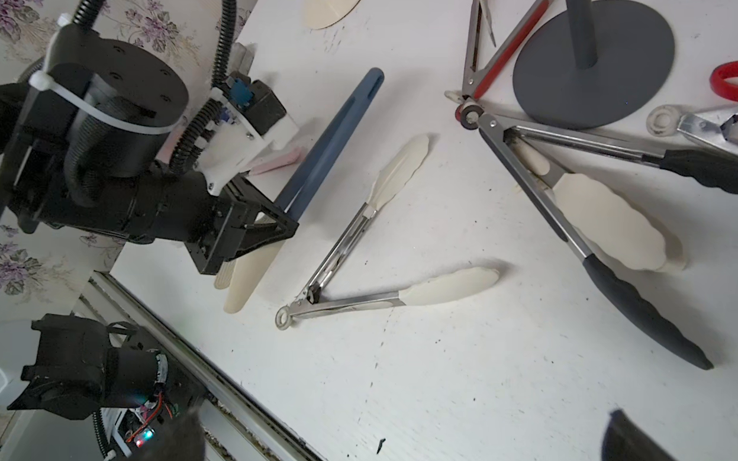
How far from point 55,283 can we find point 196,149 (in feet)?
1.878

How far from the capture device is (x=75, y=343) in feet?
1.467

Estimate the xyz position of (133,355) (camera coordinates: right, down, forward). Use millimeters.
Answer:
(-280, 138, 506)

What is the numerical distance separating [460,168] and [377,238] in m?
0.112

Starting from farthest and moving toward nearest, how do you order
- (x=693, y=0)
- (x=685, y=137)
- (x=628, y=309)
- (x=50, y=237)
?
(x=50, y=237), (x=693, y=0), (x=685, y=137), (x=628, y=309)

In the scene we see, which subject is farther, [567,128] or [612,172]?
[567,128]

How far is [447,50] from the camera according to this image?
472mm

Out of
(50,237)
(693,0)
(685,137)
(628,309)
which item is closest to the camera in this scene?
(628,309)

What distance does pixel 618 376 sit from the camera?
275 mm

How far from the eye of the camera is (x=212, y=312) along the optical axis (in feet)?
1.759

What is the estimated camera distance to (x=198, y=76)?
0.803m

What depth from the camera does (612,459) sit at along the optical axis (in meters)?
0.087

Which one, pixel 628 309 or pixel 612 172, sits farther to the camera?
pixel 612 172

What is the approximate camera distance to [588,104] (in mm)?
349

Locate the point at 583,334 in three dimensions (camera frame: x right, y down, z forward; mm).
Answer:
(164, 73, 295)

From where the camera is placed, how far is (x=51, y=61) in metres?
0.226

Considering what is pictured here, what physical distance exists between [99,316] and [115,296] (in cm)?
4.3

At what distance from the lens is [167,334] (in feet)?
1.879

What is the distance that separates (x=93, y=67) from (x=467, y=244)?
301 mm

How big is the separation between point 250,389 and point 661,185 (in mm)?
440

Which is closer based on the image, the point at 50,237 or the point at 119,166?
the point at 119,166

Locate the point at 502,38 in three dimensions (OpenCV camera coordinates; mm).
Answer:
(152, -203, 431)

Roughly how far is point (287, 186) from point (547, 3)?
0.330m
